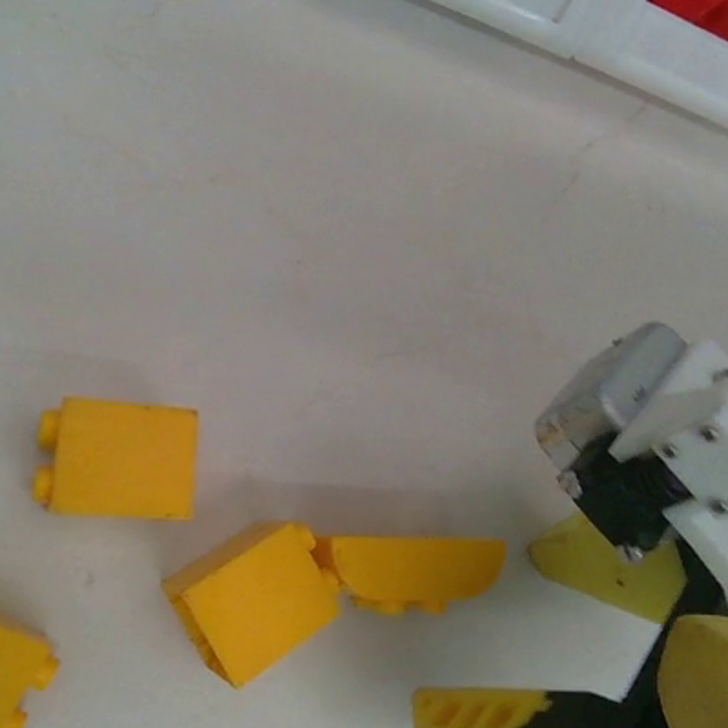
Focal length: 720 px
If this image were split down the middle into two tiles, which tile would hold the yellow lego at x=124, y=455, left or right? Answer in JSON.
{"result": "left"}
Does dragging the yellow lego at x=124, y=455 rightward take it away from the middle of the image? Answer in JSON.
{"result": "no"}
